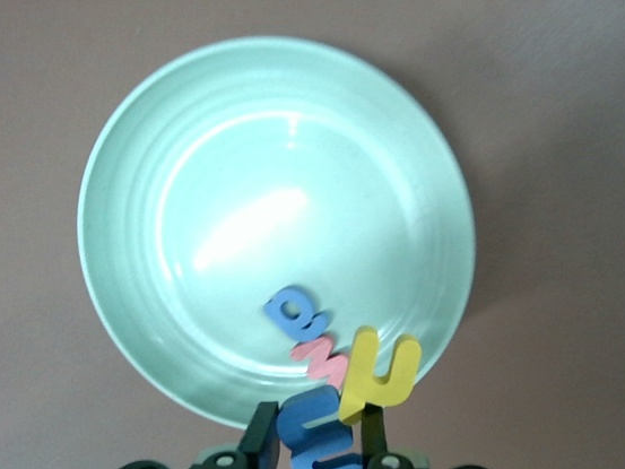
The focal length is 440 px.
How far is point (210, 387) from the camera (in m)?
0.25
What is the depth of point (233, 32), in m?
0.22
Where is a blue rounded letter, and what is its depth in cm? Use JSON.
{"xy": [288, 307], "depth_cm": 24.4}
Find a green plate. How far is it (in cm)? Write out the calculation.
Position in the image: (229, 203)
Edges: (84, 275), (460, 173)
Span in the image = sqrt((460 - 84)^2 + (275 - 173)^2) = 390 px
Actual span ≈ 19.5 cm
Distance from the camera = focal length * actual span / span in the image = 440 * 19.5 / 390 = 22.0 cm
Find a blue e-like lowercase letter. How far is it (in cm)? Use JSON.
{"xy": [320, 452], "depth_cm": 14.9}
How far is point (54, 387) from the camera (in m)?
0.28
